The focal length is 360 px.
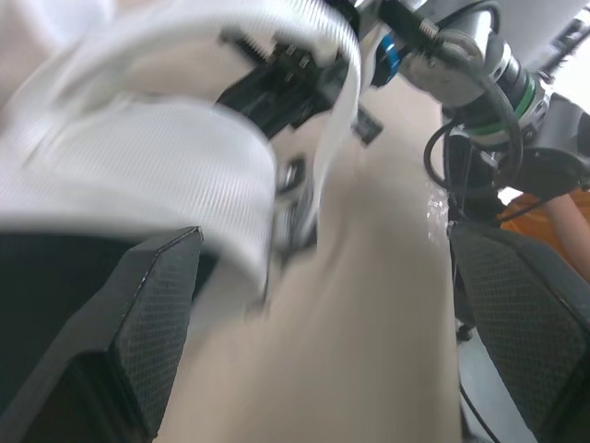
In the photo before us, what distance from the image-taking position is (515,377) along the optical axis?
2.80 inches

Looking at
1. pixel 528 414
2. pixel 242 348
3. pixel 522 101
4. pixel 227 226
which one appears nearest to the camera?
pixel 528 414

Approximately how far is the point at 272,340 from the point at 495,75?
0.777 ft

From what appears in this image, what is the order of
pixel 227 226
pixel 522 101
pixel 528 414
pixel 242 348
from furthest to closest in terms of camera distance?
pixel 522 101 > pixel 242 348 > pixel 227 226 > pixel 528 414

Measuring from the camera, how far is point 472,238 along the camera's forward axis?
8.8 centimetres

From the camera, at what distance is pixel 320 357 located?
0.596 feet

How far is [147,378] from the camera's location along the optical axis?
65 mm

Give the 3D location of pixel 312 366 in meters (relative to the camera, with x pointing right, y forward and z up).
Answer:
(0.008, 0.176, -0.072)

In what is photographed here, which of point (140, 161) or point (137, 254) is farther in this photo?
point (140, 161)

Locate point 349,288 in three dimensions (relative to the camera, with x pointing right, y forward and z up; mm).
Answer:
(33, 227, -43)

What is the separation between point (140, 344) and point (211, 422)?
0.09 metres

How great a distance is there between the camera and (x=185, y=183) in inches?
4.66

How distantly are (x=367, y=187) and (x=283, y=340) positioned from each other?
18.9cm

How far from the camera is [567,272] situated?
0.07 meters

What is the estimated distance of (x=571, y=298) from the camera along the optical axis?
6.0 cm

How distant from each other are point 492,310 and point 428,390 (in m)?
0.15

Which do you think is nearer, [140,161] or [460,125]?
[140,161]

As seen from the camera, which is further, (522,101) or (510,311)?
(522,101)

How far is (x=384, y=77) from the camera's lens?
234 millimetres

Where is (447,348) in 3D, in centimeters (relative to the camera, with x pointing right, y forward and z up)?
(9.9, 23.6, -8.5)

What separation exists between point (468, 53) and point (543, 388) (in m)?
0.23

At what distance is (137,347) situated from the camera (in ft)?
0.20

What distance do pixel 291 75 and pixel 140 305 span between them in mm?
166
